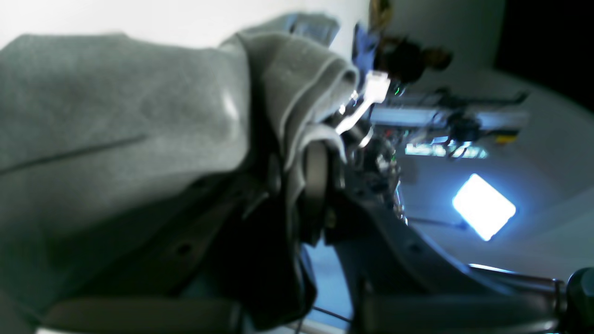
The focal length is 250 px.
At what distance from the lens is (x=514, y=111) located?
1.205 meters

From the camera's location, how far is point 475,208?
3.944ft

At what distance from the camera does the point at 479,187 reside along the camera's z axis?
1223 millimetres

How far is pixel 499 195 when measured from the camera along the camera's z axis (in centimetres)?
110.2

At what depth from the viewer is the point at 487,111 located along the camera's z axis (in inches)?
47.90
